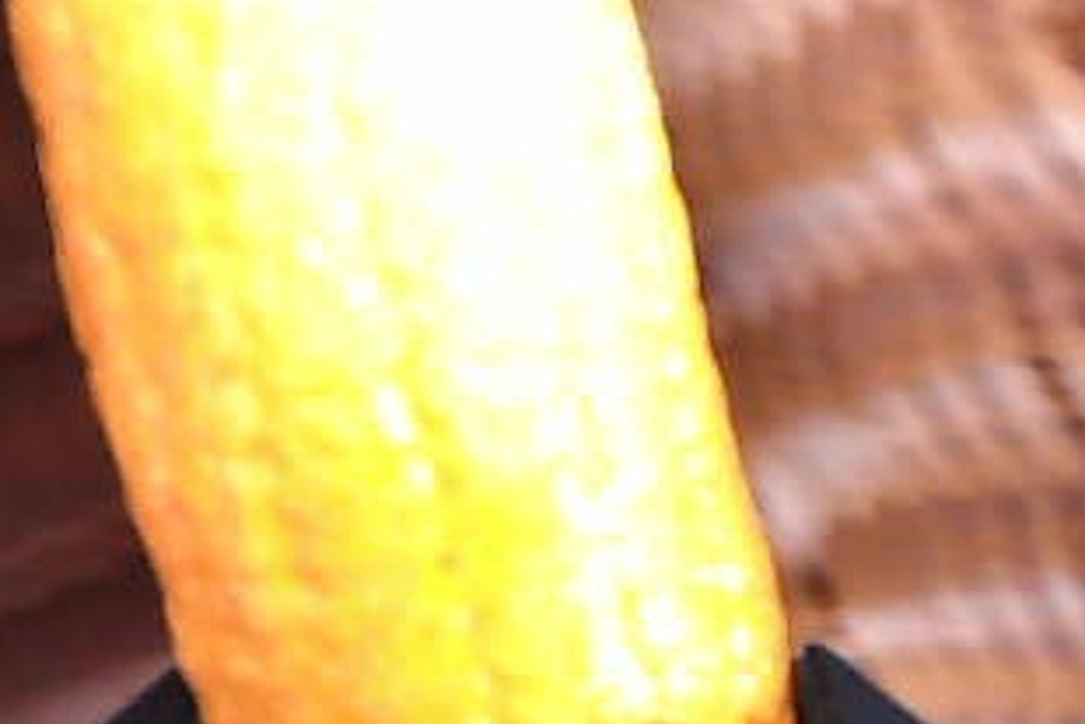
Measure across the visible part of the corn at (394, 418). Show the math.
True size ≈ 3.9 cm
Opposite edges: (125, 478), (709, 350)
Size in pixels = √((709 - 125)² + (478 - 350)²) = 598 px
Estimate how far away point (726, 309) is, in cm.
15.0
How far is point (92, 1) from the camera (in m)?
0.091
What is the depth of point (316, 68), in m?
0.091
